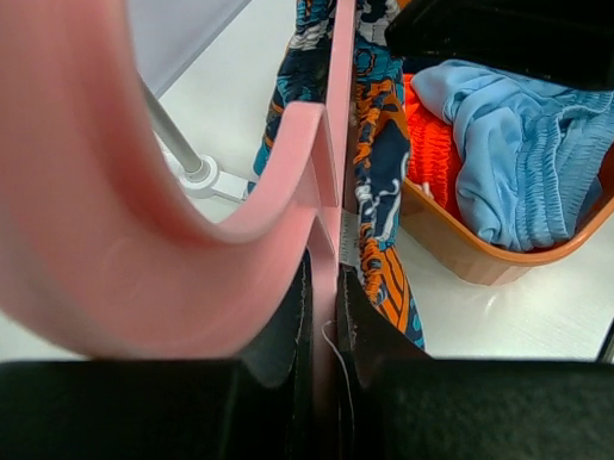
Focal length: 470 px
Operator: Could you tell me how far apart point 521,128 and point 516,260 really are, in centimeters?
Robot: 15.6 cm
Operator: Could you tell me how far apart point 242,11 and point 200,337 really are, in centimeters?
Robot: 82.4 cm
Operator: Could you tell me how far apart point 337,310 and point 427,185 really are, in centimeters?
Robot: 38.9 cm
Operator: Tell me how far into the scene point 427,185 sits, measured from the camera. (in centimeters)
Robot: 47.0 cm
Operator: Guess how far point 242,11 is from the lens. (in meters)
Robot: 0.794 m
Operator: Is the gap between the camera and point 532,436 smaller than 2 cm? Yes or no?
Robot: No
